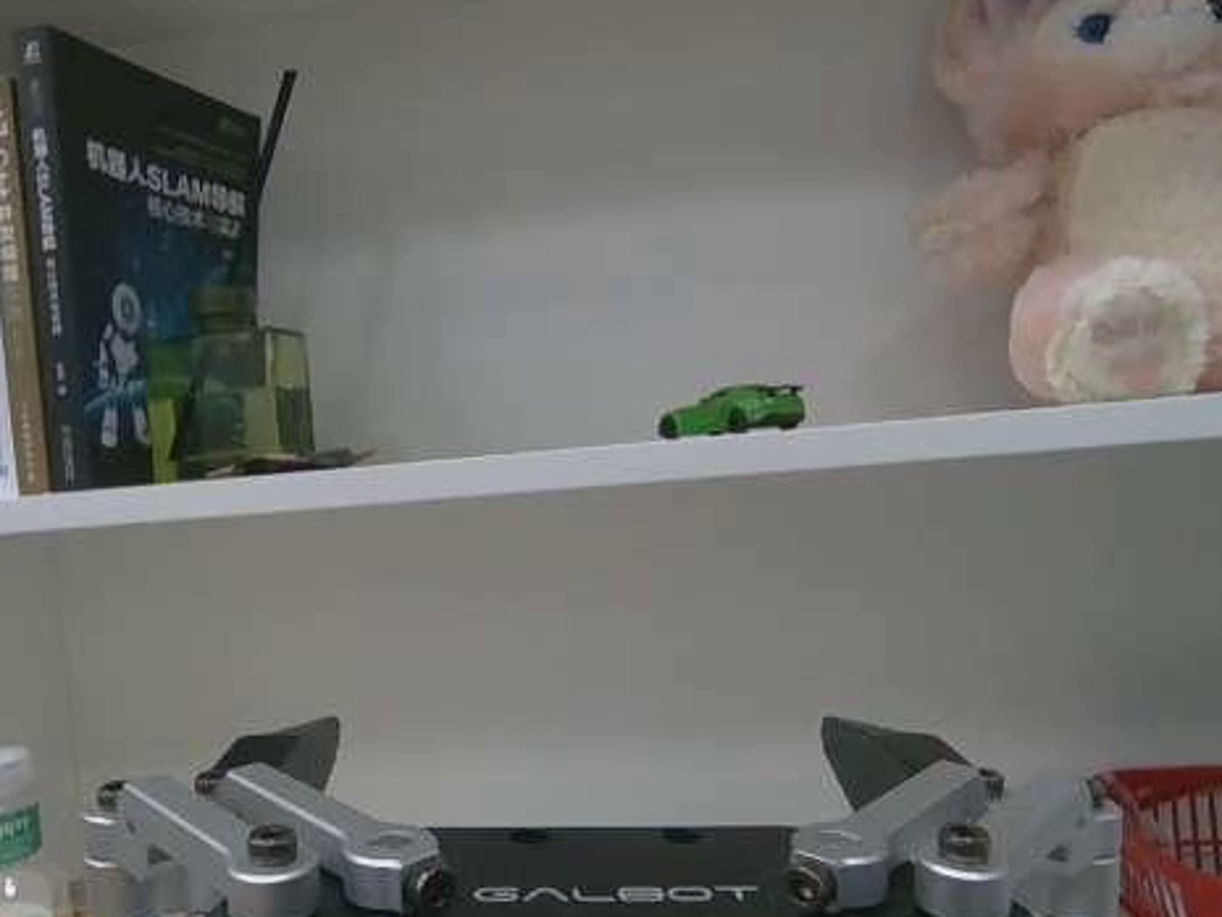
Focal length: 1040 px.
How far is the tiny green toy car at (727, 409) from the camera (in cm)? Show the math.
True size ~ 7.3 cm
Opposite edges: (665, 414), (804, 404)
Size in pixels = sqrt((804 - 665)**2 + (414 - 404)**2) = 139 px
Depth = focal length * true size / size in pixels = 1040 * 7.3 / 139 = 54.6 cm
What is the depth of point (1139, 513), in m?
0.64
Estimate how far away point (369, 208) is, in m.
0.73
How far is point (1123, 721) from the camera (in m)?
0.65
